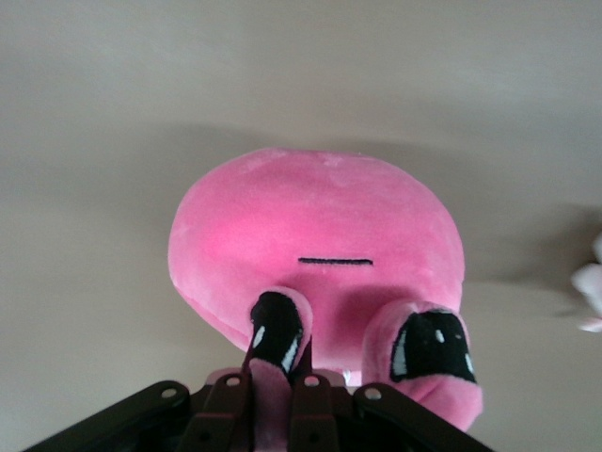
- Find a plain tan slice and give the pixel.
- not in view
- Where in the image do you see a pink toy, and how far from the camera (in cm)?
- (320, 236), 18.9 centimetres
